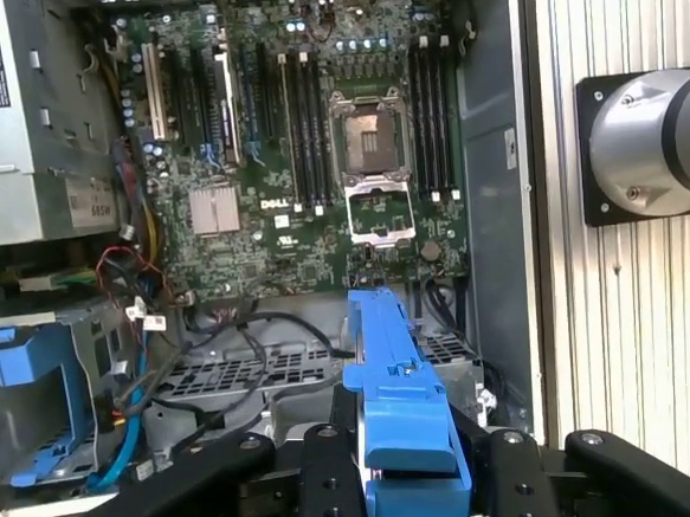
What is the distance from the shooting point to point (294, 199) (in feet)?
1.551

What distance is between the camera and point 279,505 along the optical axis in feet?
0.340

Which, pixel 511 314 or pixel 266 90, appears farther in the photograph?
pixel 266 90

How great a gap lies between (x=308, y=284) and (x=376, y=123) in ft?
0.580

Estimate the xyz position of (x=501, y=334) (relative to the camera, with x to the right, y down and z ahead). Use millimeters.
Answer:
(140, 68, 416)

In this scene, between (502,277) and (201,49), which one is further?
(201,49)

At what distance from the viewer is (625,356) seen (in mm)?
549

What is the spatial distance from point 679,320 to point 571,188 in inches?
8.39

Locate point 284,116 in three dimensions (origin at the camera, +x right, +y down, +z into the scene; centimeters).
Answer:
(-5.9, -13.9, 46.1)

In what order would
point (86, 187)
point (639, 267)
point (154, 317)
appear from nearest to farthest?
point (86, 187), point (154, 317), point (639, 267)

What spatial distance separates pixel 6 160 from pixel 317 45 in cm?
28.4

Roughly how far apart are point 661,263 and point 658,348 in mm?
103

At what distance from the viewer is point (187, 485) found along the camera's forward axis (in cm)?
9.2

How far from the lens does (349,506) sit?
0.083 meters

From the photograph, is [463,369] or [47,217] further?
[463,369]

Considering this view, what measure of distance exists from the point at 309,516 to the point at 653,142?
1.609ft

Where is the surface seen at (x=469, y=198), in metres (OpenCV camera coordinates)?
(0.126, -0.061, 0.472)

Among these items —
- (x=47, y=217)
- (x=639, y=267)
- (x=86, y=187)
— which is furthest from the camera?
(x=639, y=267)

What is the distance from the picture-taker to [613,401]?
552 millimetres

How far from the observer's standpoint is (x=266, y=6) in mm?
449

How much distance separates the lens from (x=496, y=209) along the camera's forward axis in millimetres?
396

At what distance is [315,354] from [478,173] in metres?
0.243

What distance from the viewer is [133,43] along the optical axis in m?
0.440
